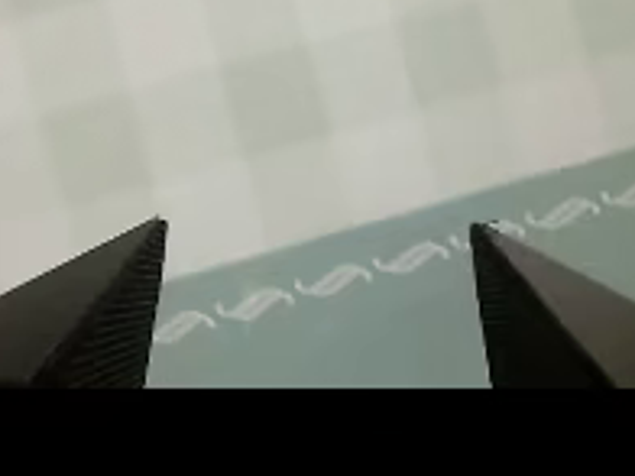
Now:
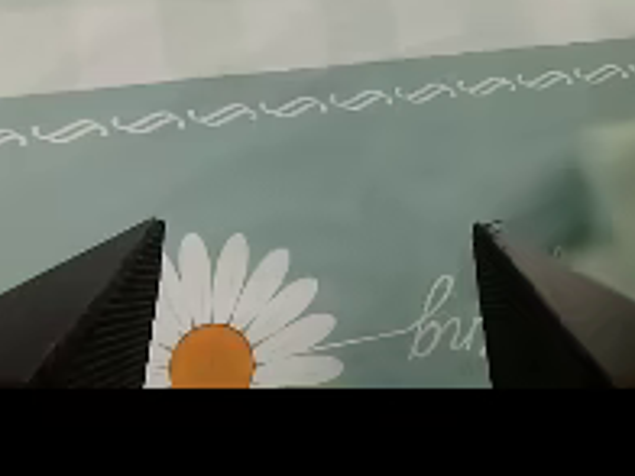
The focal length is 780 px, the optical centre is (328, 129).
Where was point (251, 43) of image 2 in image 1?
[362, 187]
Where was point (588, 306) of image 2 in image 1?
on the gripper
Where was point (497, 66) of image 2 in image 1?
out of view
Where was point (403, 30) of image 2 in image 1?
[537, 139]
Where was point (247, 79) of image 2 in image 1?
[363, 228]
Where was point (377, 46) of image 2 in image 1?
[508, 164]
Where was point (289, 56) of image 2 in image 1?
[407, 194]
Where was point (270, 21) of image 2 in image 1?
[380, 157]
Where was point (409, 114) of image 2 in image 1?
[554, 237]
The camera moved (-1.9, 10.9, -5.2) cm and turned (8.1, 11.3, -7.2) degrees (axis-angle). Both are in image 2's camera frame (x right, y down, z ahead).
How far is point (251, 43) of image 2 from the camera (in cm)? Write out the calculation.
Match in image 1: (362, 187)
Lens distortion: small
With the camera's turn undone = (362, 187) rotated by (-8.1, -11.3, 7.2) degrees = (191, 295)
Parallax in y = 295 - 43 = 252 px
Pixels from centre = 295 - 129 = 166 px
Depth = (focal length × move down - pixels from centre × move ahead) / parallax = (780 × 10.9 - 166 × (-5.2)) / 252 = (8502 - (-863.2)) / 252 = 9365.2 / 252 = 37.2 cm
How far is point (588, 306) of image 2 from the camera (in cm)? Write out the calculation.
Match in image 1: it moves with the camera, so can't triangulate
Estimated depth ≈ 9.1 cm
